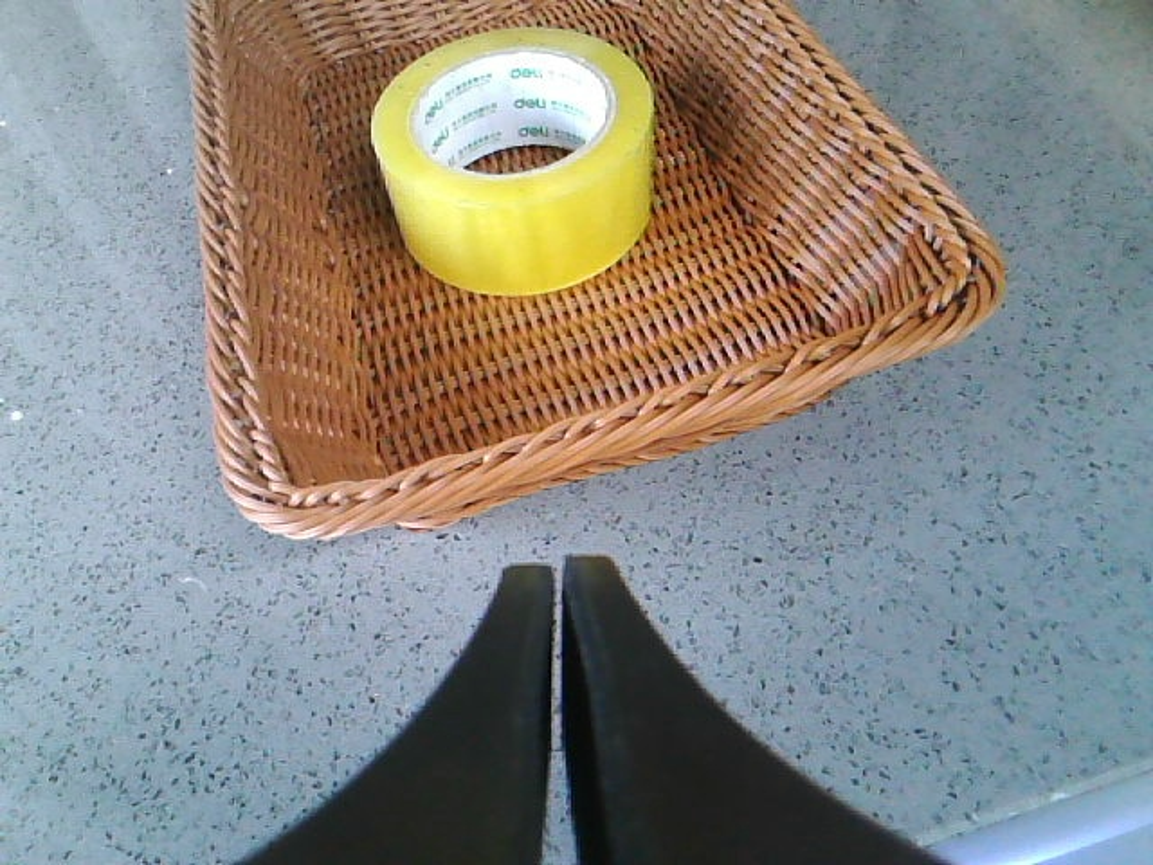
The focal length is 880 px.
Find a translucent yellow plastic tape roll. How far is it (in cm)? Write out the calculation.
Location: (530, 233)
Opposite edges: (381, 162), (651, 162)
Apparent size = 651 − 381 = 270 px
Real size ≈ 10.3 cm
Depth = focal length × real size / apparent size = 880 × 10.3 / 270 = 33.6 cm
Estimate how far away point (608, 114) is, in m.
0.340
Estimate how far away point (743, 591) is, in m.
0.285
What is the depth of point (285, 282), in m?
0.322
